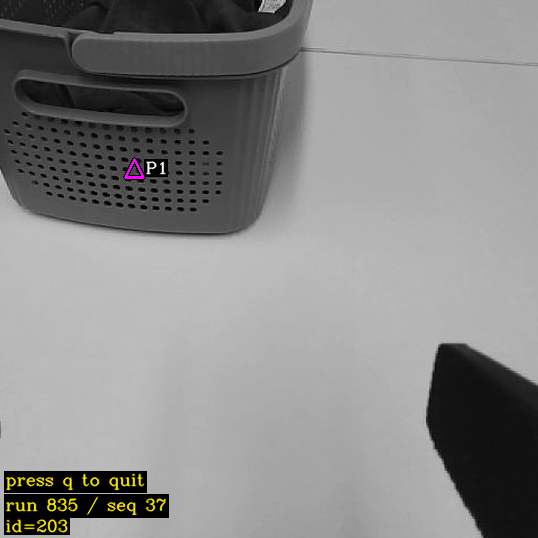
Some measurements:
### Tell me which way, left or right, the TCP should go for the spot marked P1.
Easy: left.

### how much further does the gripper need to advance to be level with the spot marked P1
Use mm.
317 mm or so.

